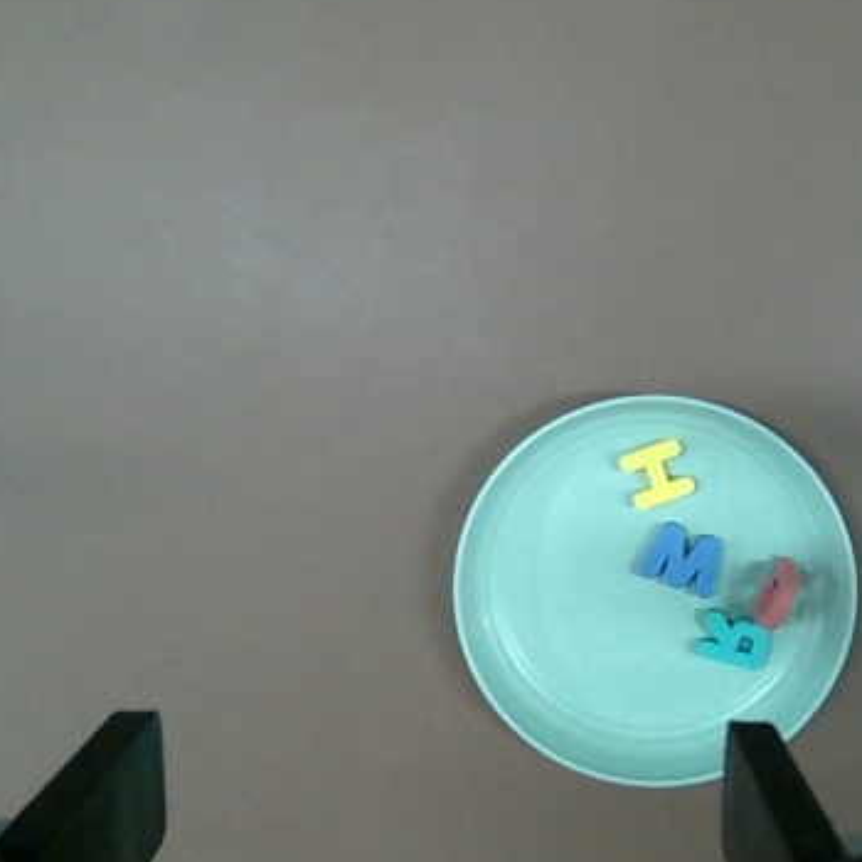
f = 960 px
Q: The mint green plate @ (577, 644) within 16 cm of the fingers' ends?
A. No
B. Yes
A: A.
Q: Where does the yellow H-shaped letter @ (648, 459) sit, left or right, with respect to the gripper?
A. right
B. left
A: A.
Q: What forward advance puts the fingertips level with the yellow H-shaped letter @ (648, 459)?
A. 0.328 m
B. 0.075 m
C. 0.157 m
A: A.
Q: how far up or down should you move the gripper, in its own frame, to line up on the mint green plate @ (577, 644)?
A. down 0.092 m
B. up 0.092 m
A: A.
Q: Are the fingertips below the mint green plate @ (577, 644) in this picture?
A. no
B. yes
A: B.
